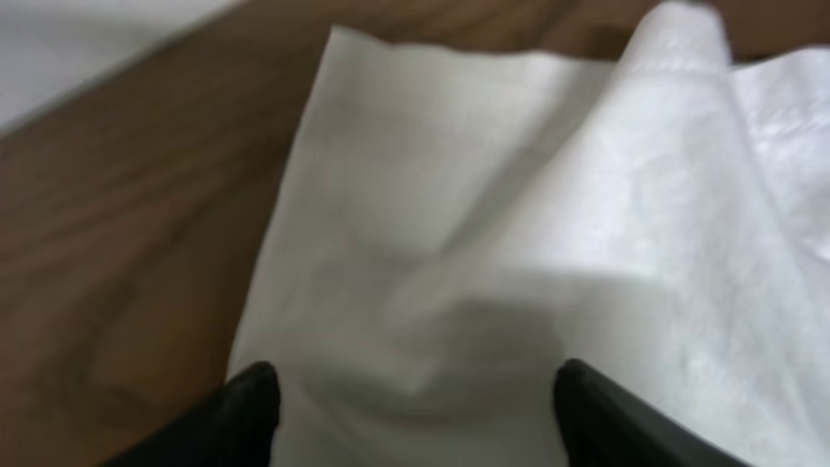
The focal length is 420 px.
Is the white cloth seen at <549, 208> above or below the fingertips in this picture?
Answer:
above
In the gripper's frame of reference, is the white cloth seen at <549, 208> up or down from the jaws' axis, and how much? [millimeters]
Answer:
32 mm up
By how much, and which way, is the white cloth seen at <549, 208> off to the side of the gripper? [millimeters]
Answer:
34 mm right
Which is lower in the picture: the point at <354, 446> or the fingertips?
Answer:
the point at <354, 446>
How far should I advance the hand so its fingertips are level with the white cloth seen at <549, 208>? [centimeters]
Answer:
approximately 2.6 cm
